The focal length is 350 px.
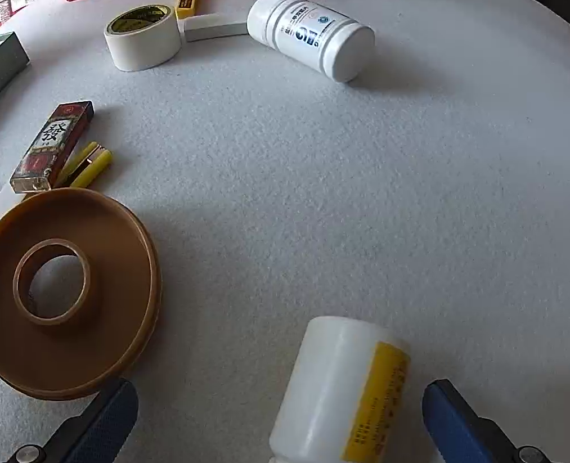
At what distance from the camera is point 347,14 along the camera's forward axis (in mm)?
238

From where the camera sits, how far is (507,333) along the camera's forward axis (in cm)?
12.5

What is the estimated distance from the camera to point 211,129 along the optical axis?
170mm

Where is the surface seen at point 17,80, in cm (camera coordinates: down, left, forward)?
(-13.8, 22.0, 20.7)

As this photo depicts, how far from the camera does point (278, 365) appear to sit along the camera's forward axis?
4.65 inches

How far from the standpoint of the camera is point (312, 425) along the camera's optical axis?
84 millimetres

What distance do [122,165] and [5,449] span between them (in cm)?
14.8

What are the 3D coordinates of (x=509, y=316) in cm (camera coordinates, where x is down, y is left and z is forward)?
(3.4, -10.2, 12.9)

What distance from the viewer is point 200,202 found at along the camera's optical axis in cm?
14.9

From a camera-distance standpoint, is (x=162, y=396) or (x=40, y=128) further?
(x=40, y=128)

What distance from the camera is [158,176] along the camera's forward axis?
0.511 feet

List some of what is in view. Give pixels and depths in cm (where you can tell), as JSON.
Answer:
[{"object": "blue-labelled bottle", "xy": [310, 35], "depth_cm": 16.8}, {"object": "yellow label", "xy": [377, 403], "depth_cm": 8.6}, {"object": "brown tape ring", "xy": [62, 291]}]

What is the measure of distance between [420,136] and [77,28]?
1.000 ft

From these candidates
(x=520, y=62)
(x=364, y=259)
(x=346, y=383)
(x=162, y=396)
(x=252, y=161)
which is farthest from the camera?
(x=520, y=62)

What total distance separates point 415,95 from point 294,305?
15.0cm

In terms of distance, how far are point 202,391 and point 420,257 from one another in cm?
10.3

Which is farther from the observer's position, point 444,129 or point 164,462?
point 444,129

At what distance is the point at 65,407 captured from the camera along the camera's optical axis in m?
0.105
